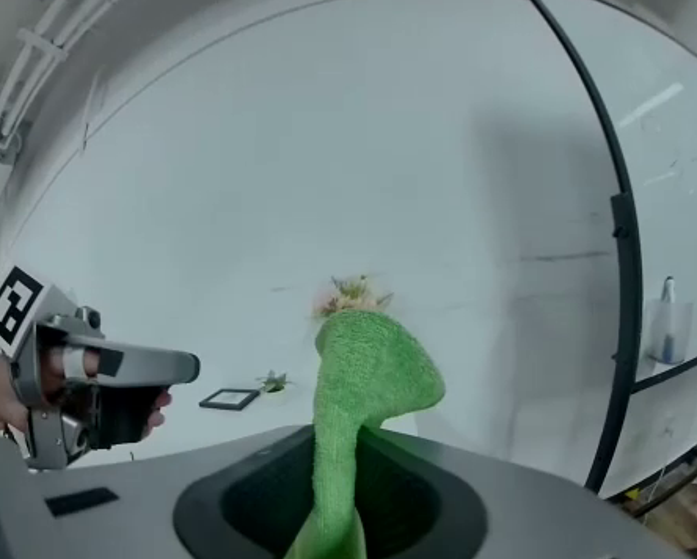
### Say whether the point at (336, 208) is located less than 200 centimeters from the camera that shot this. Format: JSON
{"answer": true}

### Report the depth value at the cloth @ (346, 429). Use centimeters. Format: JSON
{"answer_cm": 8.8}

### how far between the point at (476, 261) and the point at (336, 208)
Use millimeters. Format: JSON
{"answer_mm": 397}

